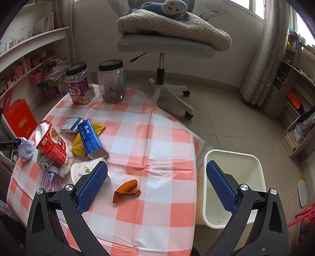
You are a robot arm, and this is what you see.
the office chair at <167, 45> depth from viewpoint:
16 inches
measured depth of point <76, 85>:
15 inches
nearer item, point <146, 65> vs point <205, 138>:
point <205, 138>
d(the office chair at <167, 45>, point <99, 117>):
15 inches
